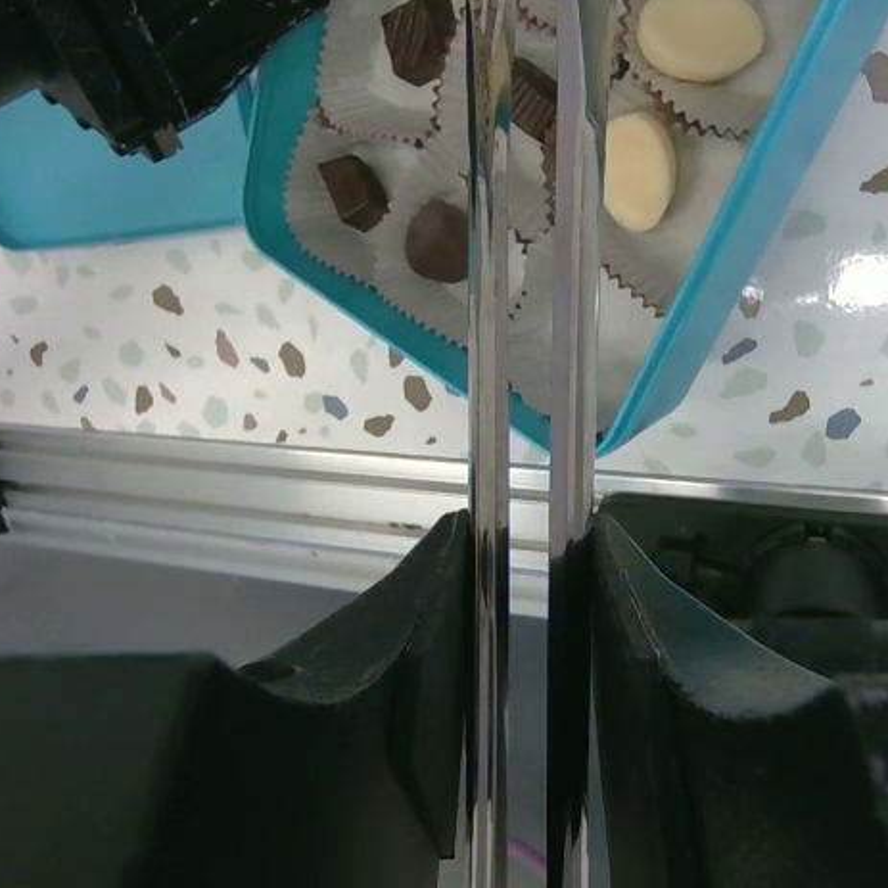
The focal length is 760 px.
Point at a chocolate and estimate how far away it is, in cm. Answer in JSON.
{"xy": [353, 186], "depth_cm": 30.2}
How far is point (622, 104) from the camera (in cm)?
25.1
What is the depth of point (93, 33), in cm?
19.7
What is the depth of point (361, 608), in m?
0.094
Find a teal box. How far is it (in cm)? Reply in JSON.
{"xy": [695, 321], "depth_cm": 22.2}
